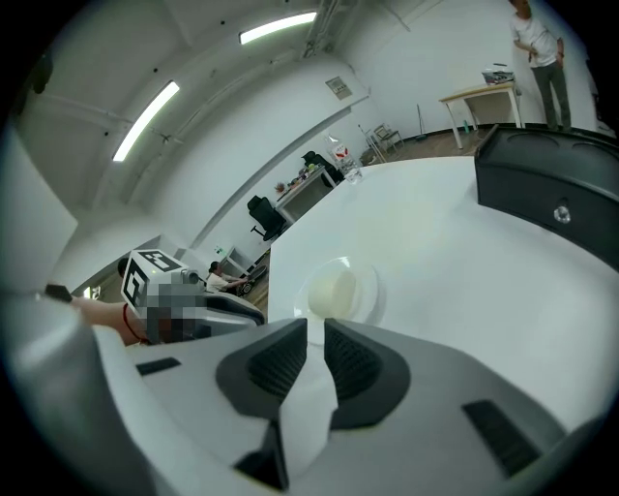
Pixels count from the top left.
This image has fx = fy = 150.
(1) Depth-wise, which is further back, the surface at x=255, y=264 or the surface at x=246, y=163?
Solution: the surface at x=255, y=264
(2) Is the surface at x=231, y=122 out past 4.2 meters from the camera?
Solution: nope
(3) How far away from the viewer does the surface at x=419, y=242 sit?
Solution: roughly 0.2 meters
(4) Which of the surface at x=371, y=155 and the surface at x=273, y=122 is the camera farther from?
Solution: the surface at x=371, y=155
(5) Please tell me the depth of the surface at x=273, y=118 as seen from the camera.
Solution: roughly 2.0 meters
